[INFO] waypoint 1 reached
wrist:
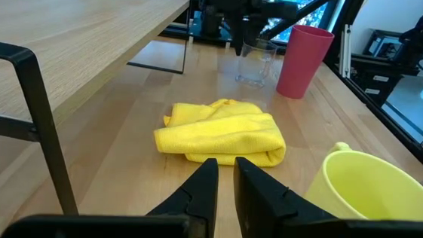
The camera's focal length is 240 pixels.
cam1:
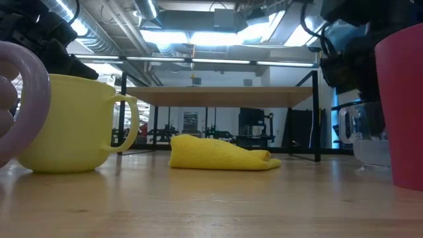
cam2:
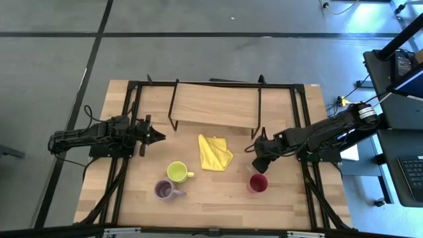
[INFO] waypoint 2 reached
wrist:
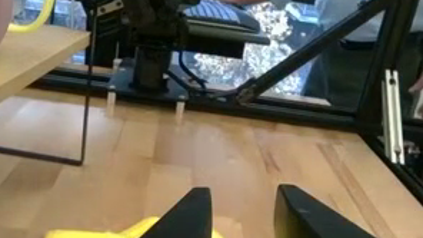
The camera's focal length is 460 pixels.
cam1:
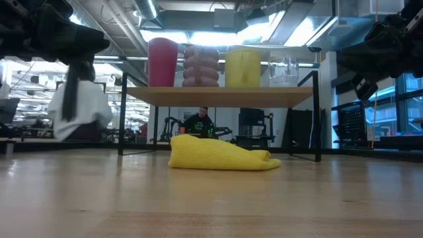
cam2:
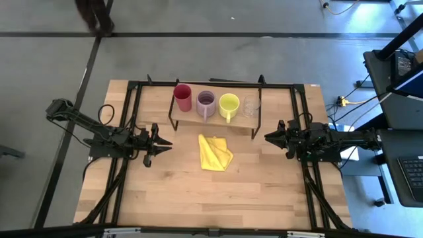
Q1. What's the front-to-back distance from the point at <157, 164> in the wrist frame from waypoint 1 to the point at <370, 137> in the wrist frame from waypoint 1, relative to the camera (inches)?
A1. 5 in

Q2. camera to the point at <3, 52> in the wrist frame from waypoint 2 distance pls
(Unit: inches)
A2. 13 in

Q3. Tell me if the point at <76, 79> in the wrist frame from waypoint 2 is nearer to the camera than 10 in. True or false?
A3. False

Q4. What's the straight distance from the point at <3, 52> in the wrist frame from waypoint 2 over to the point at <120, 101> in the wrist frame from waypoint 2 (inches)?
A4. 16 in

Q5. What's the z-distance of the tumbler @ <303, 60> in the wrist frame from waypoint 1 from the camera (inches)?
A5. 18 in

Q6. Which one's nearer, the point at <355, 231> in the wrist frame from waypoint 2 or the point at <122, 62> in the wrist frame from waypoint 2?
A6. The point at <355, 231> in the wrist frame from waypoint 2

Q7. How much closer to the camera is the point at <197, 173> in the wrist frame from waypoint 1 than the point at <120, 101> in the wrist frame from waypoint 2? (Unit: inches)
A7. 26 in

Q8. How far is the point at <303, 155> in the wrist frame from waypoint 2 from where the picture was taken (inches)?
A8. 25 in

